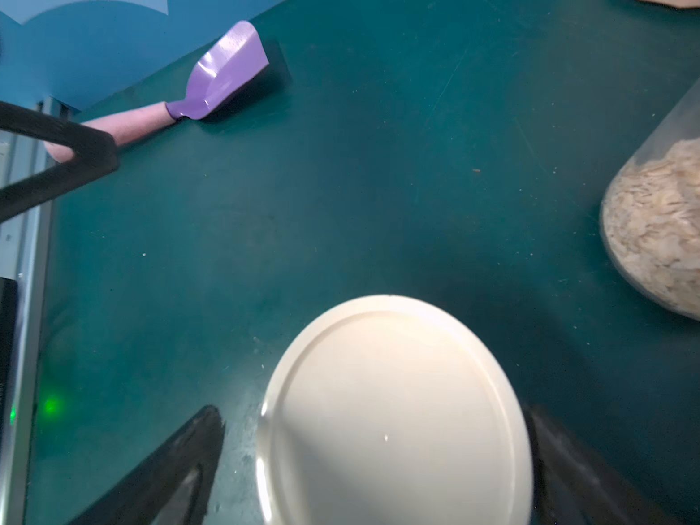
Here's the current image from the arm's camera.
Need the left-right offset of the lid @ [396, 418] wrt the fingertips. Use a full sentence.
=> Taken left-right from the claw, the lid @ [396, 418] is located 1 centimeter right.
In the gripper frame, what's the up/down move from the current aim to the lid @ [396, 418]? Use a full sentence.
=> According to the wrist camera, the lid @ [396, 418] sits relative to the claw's center line at 1 centimeter up.
